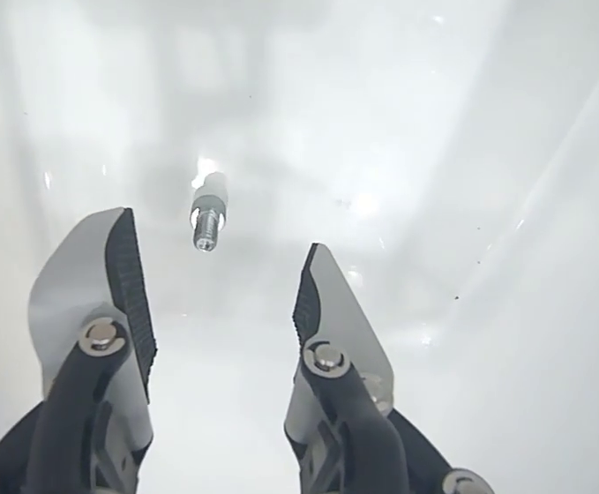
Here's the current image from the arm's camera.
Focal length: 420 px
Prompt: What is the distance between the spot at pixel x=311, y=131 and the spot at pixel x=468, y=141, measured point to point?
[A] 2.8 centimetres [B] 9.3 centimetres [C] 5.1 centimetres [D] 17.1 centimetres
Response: C

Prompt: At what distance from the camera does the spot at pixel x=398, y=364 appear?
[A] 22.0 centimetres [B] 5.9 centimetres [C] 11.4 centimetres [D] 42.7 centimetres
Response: A

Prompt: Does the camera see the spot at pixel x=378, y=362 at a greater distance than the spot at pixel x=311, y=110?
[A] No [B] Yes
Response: A

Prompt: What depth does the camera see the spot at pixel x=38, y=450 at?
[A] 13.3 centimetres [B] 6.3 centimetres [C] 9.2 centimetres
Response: B

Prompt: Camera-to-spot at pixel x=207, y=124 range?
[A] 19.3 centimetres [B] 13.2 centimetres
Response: B

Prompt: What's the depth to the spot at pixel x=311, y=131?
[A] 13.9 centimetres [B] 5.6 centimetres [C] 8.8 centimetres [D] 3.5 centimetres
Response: A

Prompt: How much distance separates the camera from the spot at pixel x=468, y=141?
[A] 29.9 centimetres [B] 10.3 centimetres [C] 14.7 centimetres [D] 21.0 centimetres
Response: C

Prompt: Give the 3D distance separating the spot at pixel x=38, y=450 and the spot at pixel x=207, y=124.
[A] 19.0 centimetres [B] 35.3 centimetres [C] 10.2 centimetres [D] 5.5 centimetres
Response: C

